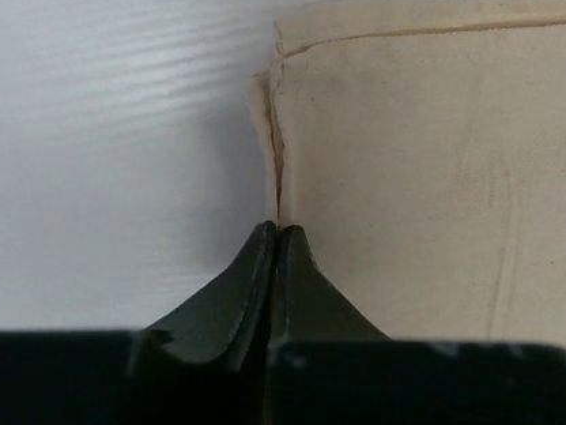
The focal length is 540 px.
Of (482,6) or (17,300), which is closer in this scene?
(482,6)

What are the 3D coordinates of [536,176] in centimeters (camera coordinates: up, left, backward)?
(1.0, -7.3, -15.0)

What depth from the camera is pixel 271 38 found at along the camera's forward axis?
0.465ft

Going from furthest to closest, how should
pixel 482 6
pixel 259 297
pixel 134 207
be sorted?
pixel 134 207, pixel 482 6, pixel 259 297

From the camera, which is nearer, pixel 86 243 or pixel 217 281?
pixel 217 281

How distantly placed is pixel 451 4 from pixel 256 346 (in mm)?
109

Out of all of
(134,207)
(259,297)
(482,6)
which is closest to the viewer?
(259,297)

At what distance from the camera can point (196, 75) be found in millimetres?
146

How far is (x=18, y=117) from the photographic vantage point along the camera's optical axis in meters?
0.149

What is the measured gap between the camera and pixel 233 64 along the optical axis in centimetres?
14.4

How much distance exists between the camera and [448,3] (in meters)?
0.136

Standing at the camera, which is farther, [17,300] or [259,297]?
[17,300]

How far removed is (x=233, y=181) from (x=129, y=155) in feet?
0.099

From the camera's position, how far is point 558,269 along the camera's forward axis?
160 mm

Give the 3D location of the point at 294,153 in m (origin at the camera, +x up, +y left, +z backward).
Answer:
(0.017, -0.003, -0.150)

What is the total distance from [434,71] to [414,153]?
23mm

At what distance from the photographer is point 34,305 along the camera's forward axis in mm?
169

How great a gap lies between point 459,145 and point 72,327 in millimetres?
130

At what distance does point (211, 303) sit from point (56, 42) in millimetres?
94

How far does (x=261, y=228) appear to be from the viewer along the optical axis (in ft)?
0.453

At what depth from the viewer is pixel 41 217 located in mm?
159

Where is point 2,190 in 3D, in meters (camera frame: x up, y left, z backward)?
(0.007, 0.081, -0.157)

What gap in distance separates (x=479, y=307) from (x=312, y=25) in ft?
0.322
